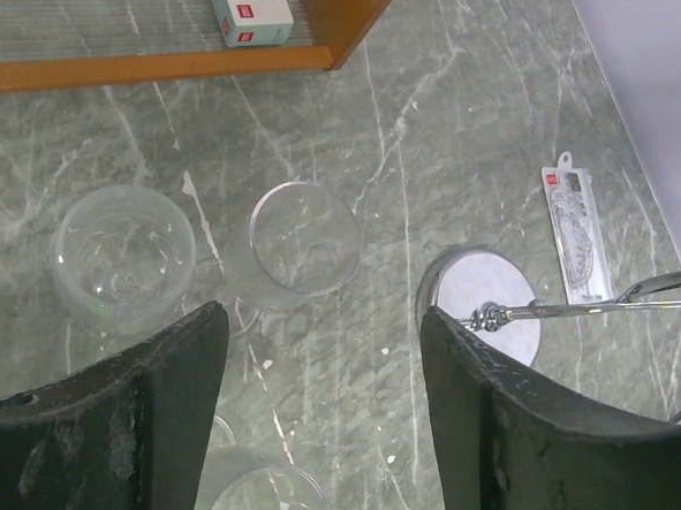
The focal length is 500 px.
Comparing pixel (250, 326) and pixel (489, 105), the more distant object is pixel (489, 105).
A straight line from pixel (618, 380) to the worktop at pixel (501, 113) would be 34.3 centimetres long.
In the depth comparison of pixel (612, 342) and pixel (98, 93), the closer one is pixel (98, 93).
How much farther pixel (520, 350) is than pixel (163, 121) from the camera: 8.4 centimetres.
The worktop at pixel (501, 113) sits 59.3 centimetres from the camera.
